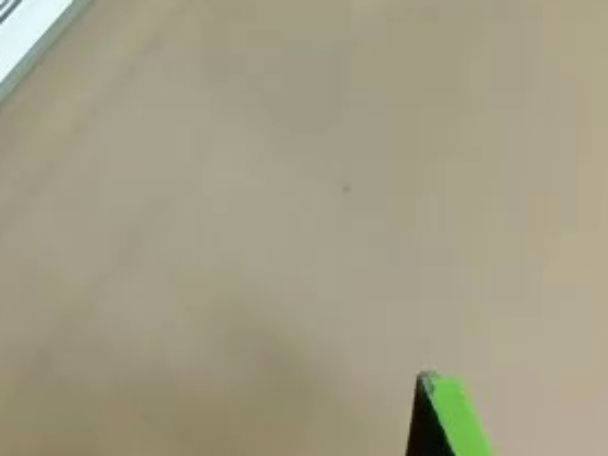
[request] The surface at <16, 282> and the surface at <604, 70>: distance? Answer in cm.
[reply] I'd say 24.1 centimetres.
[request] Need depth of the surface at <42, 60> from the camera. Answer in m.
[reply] Maybe 0.247 metres.
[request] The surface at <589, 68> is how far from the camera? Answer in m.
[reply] About 0.307 metres.
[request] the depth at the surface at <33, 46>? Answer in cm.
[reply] Looks like 24.3 centimetres.
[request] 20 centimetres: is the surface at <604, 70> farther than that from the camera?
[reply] yes
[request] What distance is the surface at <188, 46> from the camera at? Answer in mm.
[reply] I'd estimate 262 millimetres.
